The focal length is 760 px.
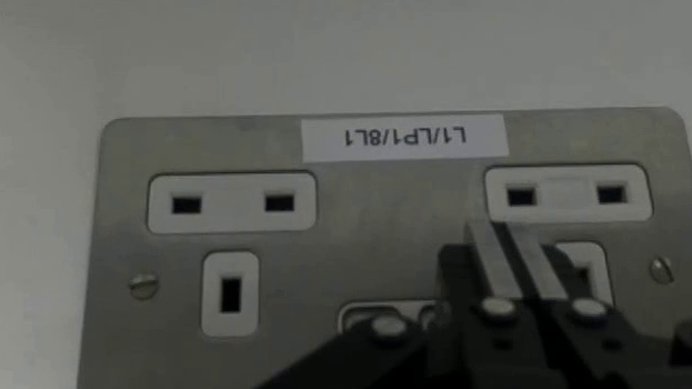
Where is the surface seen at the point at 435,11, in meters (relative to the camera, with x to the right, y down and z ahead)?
(0.024, -0.049, 0.204)

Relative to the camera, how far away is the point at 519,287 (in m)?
0.136

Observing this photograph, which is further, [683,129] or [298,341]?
[683,129]

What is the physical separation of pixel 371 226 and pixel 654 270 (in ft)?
0.221

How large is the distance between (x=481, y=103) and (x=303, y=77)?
1.82 inches

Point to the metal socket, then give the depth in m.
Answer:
[390,227], 0.182 m

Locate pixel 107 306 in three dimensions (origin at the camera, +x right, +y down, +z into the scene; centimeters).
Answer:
(-5.4, 2.5, 17.4)

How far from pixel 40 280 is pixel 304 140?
70mm

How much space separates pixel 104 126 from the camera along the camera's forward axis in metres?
0.191

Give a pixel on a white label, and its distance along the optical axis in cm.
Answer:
(407, 138), 19.0 cm

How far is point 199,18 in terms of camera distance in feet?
0.663

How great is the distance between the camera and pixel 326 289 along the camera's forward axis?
176mm

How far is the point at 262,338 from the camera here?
0.172 metres

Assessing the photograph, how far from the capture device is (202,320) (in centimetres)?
17.3

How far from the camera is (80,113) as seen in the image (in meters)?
0.192

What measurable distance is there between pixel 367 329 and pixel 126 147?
0.311 feet

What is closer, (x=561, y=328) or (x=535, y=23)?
(x=561, y=328)

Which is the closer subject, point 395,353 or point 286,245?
point 395,353

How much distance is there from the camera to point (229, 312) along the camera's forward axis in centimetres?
17.4
